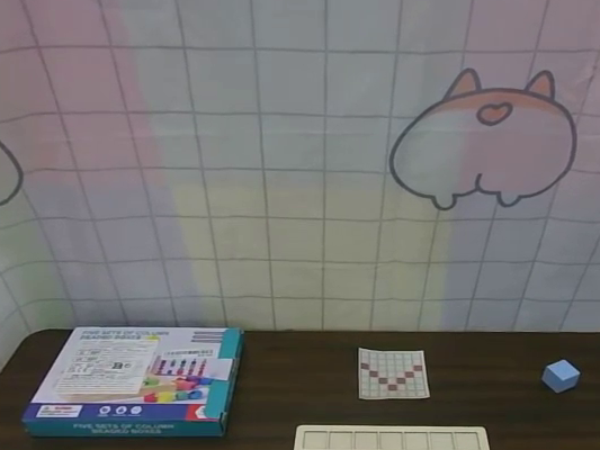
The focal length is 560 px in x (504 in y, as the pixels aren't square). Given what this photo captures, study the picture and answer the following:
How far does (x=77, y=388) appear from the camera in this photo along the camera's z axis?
686mm

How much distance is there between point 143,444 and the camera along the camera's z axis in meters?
0.645

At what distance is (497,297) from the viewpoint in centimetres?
74.8

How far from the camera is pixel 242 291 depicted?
0.782 meters

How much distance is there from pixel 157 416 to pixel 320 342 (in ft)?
0.792

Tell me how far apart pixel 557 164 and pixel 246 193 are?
0.364 m

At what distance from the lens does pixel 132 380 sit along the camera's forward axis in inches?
27.31

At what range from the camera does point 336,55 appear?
1.896 ft

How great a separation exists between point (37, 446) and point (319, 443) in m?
0.322

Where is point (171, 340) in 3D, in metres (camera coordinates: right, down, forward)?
(-0.171, 0.173, 0.760)

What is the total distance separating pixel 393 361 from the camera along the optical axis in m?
0.737

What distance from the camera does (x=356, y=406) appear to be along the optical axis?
0.672 meters

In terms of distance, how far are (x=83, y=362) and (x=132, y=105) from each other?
35.7cm

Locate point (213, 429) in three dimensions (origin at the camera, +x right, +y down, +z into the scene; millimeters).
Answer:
(-100, 262, 634)

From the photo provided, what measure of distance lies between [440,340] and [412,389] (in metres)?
0.108

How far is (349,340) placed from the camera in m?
0.778

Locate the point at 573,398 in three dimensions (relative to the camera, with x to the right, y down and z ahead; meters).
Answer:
(0.349, 0.245, 0.659)
